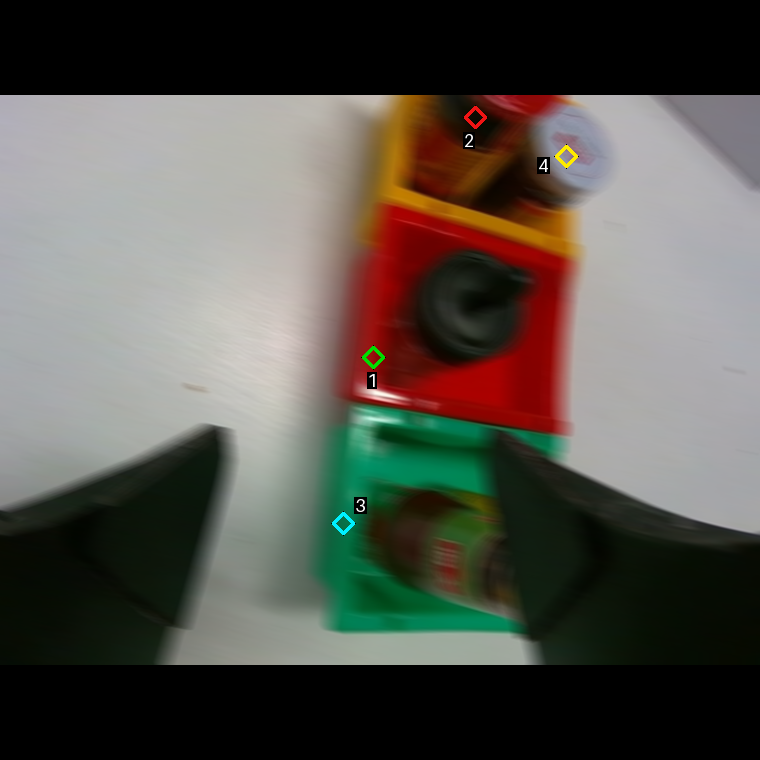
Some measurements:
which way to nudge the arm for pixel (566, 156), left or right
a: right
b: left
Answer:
a
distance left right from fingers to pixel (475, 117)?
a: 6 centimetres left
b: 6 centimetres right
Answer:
b
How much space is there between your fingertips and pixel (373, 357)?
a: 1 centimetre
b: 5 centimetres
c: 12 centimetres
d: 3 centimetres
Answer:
c
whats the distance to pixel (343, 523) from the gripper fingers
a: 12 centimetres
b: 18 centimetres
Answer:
a
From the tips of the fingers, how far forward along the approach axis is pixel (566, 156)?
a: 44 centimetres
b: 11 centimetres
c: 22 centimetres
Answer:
c
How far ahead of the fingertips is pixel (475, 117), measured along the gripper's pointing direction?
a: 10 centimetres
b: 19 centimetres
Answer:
b
